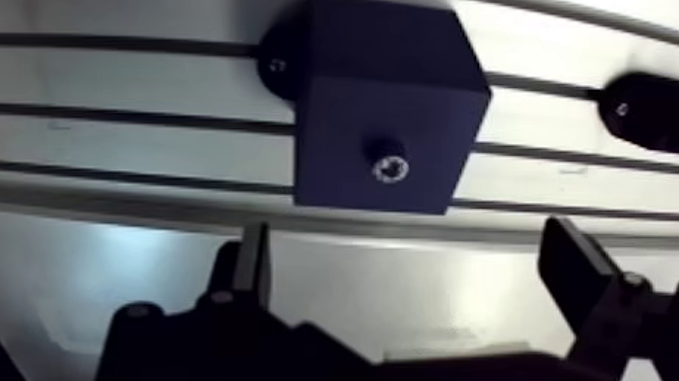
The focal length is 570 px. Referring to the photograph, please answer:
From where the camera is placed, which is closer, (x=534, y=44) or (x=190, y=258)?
(x=534, y=44)

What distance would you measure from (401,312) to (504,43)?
0.24 metres

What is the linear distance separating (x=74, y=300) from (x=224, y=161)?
0.670 feet

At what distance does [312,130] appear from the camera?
0.23 meters

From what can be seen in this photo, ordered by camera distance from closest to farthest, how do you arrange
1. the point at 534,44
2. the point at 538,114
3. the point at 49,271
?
1. the point at 534,44
2. the point at 538,114
3. the point at 49,271

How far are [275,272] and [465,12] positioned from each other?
0.741 feet

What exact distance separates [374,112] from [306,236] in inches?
6.40

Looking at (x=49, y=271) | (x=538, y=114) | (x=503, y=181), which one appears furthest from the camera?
(x=49, y=271)

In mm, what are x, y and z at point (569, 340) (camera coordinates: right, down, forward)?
(224, 146, 502)

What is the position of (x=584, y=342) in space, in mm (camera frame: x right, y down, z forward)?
(48, 30, 101)

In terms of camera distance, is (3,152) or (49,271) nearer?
(3,152)

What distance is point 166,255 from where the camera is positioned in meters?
0.38

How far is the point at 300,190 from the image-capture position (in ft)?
0.83

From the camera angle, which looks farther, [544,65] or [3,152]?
[3,152]

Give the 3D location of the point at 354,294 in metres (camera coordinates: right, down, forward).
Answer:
(0.012, 0.079, 0.424)

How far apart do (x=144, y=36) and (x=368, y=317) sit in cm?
28.3

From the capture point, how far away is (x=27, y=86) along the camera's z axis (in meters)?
0.28

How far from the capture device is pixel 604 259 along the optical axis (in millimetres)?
142

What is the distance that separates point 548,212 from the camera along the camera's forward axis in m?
0.39

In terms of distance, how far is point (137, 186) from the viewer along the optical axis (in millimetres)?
347

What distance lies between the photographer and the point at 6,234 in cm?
35.8

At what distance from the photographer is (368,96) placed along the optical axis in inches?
8.66

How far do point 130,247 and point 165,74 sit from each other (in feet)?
0.47
